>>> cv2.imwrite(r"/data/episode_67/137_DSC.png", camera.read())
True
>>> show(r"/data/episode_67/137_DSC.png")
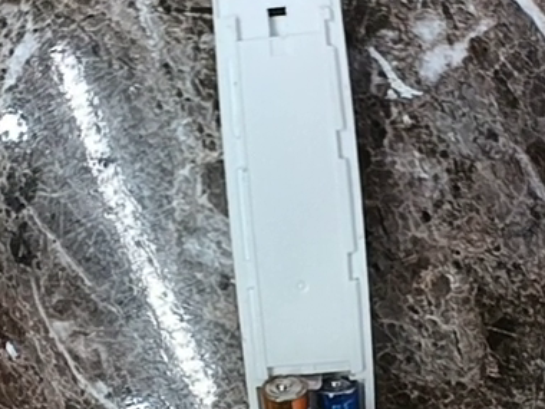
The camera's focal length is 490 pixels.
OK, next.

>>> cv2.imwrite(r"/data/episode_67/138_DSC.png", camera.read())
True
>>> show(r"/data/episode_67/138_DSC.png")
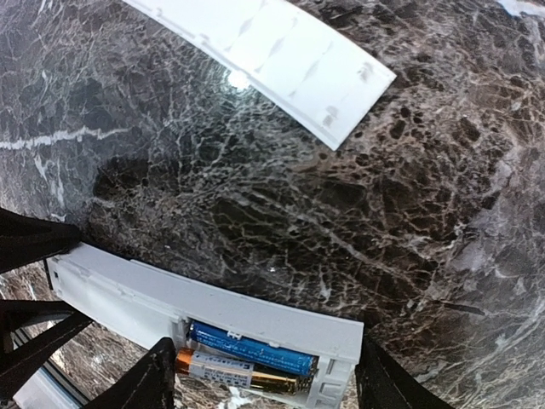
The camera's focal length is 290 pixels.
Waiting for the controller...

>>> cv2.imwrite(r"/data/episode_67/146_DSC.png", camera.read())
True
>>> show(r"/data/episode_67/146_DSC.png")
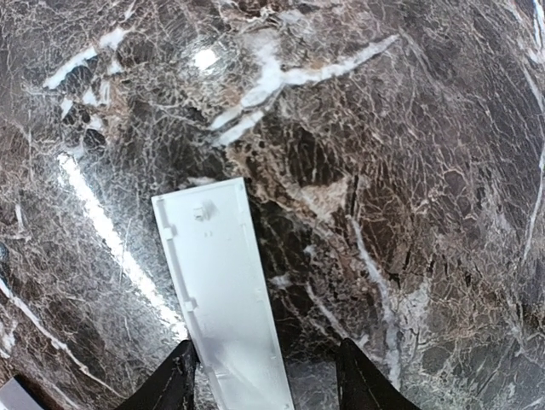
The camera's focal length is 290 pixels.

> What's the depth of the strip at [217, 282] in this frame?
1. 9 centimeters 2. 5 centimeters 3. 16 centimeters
1
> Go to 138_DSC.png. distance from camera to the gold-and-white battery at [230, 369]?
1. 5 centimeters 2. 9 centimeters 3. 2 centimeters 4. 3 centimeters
2
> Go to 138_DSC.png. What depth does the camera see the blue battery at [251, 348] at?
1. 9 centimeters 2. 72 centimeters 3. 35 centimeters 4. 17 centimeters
1
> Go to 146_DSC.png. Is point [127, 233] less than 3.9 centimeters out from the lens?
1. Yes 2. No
2
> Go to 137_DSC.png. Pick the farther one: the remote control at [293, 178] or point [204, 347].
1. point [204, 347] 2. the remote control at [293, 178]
1
